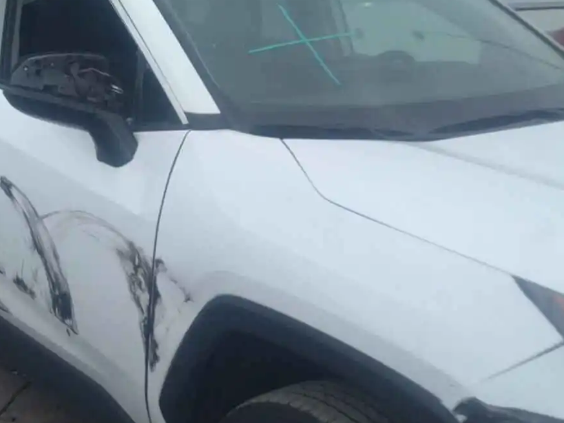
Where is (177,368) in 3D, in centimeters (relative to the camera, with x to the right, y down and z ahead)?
(-25, 38, 229)

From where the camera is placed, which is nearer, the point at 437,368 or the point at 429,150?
the point at 437,368

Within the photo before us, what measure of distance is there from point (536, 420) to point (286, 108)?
108 centimetres

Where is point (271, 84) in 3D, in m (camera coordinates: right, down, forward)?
(-0.03, -0.33, 2.52)

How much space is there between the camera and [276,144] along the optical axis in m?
2.23

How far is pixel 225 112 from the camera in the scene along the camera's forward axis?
2.35 metres

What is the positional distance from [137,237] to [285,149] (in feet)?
1.46

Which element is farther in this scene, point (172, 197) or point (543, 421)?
point (172, 197)

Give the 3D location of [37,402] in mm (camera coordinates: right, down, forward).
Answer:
(-1002, 779, 3803)

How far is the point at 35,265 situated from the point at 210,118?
0.79 meters

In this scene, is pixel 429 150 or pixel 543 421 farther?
pixel 429 150

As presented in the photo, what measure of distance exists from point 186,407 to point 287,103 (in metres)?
0.81

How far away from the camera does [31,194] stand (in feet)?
8.89

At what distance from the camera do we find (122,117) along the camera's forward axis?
2484 millimetres

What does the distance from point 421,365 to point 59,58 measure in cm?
139

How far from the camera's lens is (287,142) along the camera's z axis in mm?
2245

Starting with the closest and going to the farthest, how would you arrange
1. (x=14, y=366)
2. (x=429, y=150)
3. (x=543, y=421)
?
(x=543, y=421) < (x=429, y=150) < (x=14, y=366)

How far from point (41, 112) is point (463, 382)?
4.53 ft

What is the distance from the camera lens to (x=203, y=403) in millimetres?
2379

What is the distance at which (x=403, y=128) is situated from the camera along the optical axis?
7.88 feet

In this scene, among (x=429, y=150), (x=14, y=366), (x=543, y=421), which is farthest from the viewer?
(x=14, y=366)

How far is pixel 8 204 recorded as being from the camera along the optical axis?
9.27ft

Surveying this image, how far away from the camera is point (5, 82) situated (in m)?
3.01
